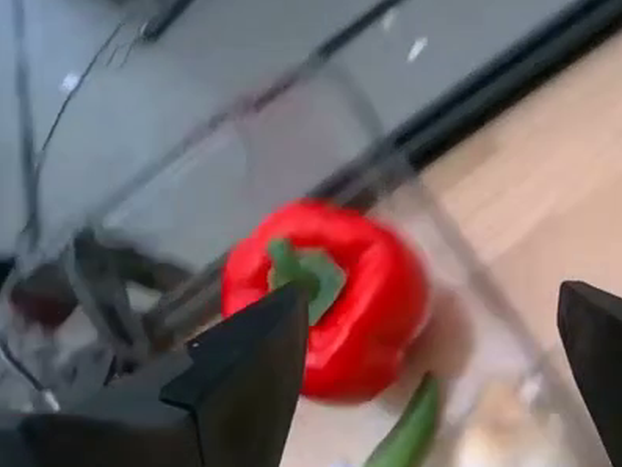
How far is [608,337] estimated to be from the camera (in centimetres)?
8.0

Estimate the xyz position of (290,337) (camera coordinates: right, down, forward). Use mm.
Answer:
(-3, 19, 93)

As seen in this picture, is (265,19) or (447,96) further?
(265,19)

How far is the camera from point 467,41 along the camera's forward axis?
1277mm

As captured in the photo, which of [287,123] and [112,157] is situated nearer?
[287,123]

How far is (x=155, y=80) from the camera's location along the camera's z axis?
200.0cm

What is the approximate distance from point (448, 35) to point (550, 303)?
50.40 inches

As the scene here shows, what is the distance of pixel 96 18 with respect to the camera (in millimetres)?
2429

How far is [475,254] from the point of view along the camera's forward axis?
9.32 inches

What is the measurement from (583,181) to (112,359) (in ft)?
0.85

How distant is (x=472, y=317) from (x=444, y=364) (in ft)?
0.08

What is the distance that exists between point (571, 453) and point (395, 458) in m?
0.07

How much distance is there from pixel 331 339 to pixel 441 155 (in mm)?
135

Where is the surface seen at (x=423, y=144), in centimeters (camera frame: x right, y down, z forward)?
(5.9, -4.6, 25.8)

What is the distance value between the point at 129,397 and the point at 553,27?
0.26m

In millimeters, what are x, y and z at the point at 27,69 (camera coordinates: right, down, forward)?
(-1302, -764, 2555)

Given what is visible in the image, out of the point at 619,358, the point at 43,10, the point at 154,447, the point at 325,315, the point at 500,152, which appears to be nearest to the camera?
the point at 154,447

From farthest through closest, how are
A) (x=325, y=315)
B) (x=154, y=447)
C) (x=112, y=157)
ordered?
(x=112, y=157), (x=325, y=315), (x=154, y=447)

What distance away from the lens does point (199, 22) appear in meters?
2.01

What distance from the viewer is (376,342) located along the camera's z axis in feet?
0.59

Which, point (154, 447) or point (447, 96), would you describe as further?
point (447, 96)

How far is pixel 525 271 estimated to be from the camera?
22.2 cm

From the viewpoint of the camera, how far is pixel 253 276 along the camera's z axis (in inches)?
7.64
